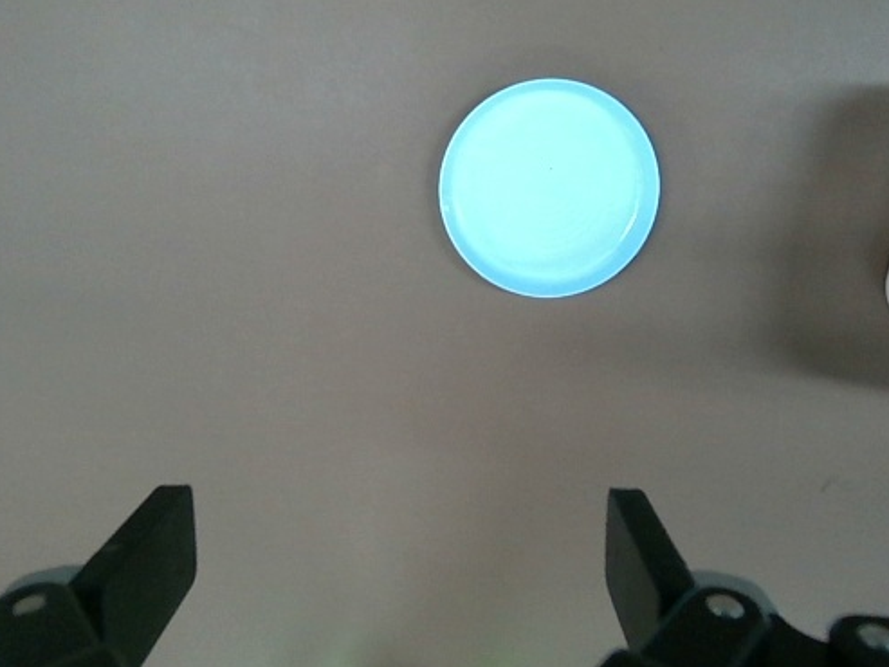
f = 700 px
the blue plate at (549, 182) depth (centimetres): 60.5
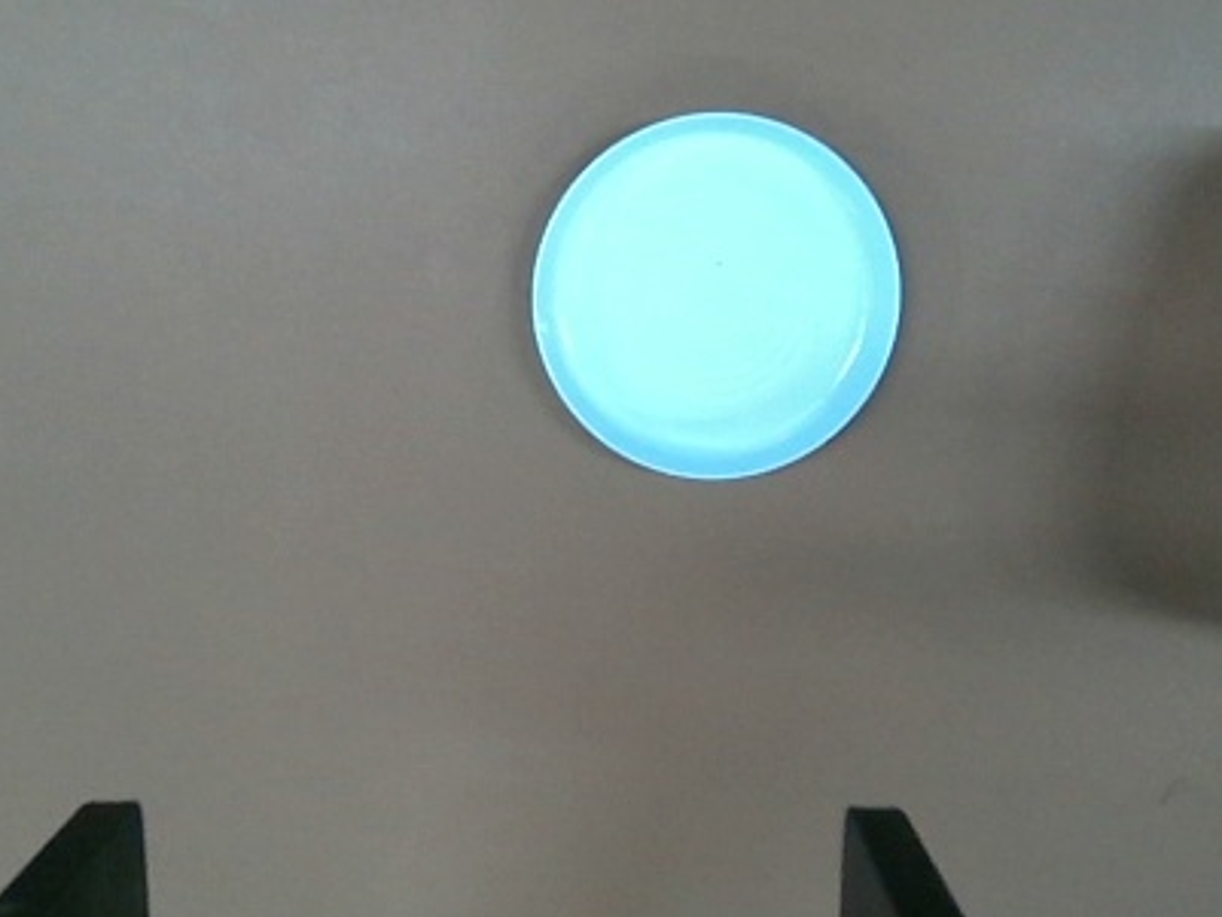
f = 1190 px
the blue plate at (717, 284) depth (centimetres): 61.0
